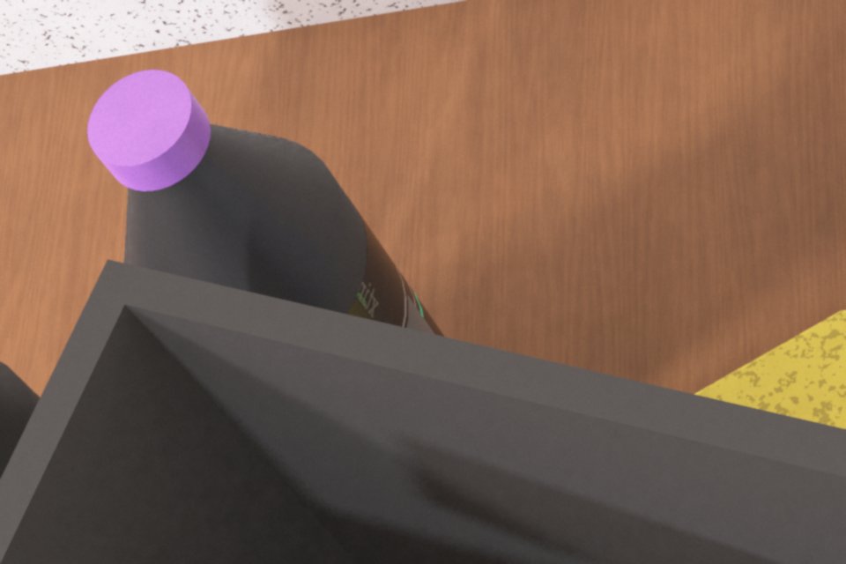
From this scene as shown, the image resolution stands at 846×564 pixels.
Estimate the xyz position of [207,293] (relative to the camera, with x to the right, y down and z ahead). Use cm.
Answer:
(-5.3, 0.3, 62.8)

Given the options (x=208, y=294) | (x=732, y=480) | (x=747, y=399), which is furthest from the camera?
(x=747, y=399)

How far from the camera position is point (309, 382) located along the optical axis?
2.076 feet

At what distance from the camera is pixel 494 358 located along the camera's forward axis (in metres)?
0.59

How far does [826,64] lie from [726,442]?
13.13 inches

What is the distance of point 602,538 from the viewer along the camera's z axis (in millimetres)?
654

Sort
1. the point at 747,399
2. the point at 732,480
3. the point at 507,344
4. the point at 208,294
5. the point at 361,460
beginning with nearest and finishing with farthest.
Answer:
the point at 732,480, the point at 208,294, the point at 361,460, the point at 747,399, the point at 507,344

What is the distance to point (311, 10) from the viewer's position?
94.4 cm

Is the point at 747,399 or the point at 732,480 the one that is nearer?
the point at 732,480

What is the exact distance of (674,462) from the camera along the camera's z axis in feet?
1.91

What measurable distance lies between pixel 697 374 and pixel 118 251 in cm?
22.8

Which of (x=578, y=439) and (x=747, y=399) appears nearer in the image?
(x=578, y=439)

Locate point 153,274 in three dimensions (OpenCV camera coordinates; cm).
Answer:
(-6.7, -0.2, 63.6)

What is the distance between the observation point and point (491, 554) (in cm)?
70.7

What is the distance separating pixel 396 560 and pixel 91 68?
0.999 feet

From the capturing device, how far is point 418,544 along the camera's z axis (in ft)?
2.38

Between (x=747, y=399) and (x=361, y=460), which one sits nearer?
(x=361, y=460)

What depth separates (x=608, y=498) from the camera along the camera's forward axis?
2.045 ft

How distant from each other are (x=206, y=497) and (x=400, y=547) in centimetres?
7.4

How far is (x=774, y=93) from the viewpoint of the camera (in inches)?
34.25

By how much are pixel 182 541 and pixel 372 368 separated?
104 millimetres

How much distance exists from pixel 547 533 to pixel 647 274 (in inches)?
7.88

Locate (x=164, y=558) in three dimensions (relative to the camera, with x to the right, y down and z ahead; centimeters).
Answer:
(-6.8, 7.3, 67.4)
